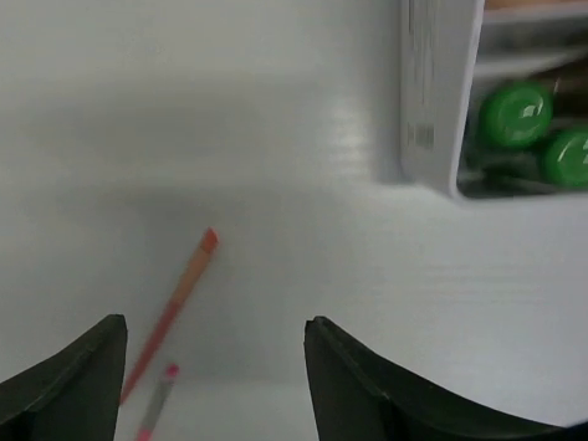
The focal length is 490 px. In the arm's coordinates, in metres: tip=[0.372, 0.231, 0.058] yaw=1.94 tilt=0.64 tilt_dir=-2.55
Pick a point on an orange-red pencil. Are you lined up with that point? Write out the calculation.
Orange-red pencil: at (199, 259)
Spot straight below the gripper: (245, 259)
Gap right in the picture ≈ -0.022 m
Gap up in the picture ≈ 0.000 m
Picture right, in the arm's axes = (cos(yaw), sin(yaw)) = (cos(1.94), sin(1.94)) = (-0.361, 0.933)
Picture up, in the arm's axes = (-sin(yaw), cos(yaw)) = (-0.933, -0.361)
Move = gap right * picture right + gap up * picture up = -0.022 * (-0.361, 0.933) + 0.000 * (-0.933, -0.361) = (0.008, -0.021) m
Goal = tip + move = (0.372, 0.231) + (0.008, -0.021) = (0.380, 0.210) m
Distance to move = sqrt(0.008^2 + (-0.021)^2) = 0.022 m
Lined up (within 0.02 m)? 0.022 >= 0.02, so no
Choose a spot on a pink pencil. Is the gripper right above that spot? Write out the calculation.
Pink pencil: at (160, 394)
Spot straight below the gripper: (245, 259)
Gap right in the picture ≈ -0.043 m
Gap up in the picture ≈ -0.071 m
Picture right, in the arm's axes = (cos(yaw), sin(yaw)) = (cos(1.94), sin(1.94)) = (-0.361, 0.933)
Picture up, in the arm's axes = (-sin(yaw), cos(yaw)) = (-0.933, -0.361)
Move = gap right * picture right + gap up * picture up = -0.043 * (-0.361, 0.933) + (-0.071) * (-0.933, -0.361) = (0.082, -0.014) m
Goal = tip + move = (0.372, 0.231) + (0.082, -0.014) = (0.454, 0.217) m
Distance to move = sqrt(0.082^2 + (-0.014)^2) = 0.083 m
Lined up (within 0.02 m)? 0.083 >= 0.02, so no
